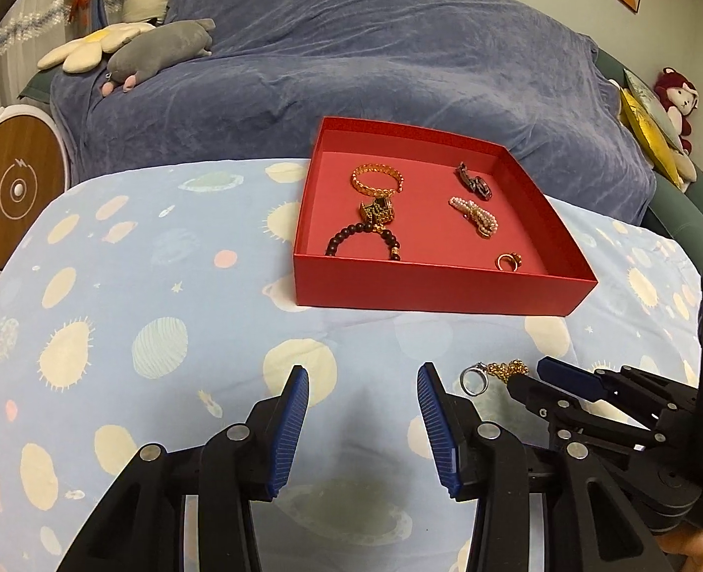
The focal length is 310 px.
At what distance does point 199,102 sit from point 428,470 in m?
0.898

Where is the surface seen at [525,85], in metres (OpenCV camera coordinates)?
(0.663, -0.792, 0.861)

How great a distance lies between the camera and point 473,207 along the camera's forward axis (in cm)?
29.6

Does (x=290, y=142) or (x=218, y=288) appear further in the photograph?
(x=290, y=142)

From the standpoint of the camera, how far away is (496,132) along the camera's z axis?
27.82 inches

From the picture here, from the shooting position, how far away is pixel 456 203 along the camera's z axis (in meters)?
0.313

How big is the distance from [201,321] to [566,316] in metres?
0.308

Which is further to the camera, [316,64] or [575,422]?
[316,64]

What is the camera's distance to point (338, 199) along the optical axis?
0.300 metres

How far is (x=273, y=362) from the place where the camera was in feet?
0.609

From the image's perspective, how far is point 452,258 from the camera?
0.862 ft

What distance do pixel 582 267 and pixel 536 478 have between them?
230 millimetres

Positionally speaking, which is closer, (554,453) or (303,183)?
(554,453)

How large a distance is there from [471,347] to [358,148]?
27.7cm

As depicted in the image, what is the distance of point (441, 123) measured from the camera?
2.307ft

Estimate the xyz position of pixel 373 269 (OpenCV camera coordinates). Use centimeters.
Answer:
(1.3, -1.0, 18.6)

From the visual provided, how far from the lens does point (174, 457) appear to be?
0.069 metres

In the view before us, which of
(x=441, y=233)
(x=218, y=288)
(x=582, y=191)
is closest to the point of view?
(x=218, y=288)

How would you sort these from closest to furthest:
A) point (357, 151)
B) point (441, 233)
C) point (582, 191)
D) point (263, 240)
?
1. point (263, 240)
2. point (441, 233)
3. point (357, 151)
4. point (582, 191)

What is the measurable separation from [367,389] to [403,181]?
245 mm

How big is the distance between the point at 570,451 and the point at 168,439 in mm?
195

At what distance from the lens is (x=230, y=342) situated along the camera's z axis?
191 mm

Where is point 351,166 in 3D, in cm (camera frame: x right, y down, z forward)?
(-0.1, -14.0, 34.3)
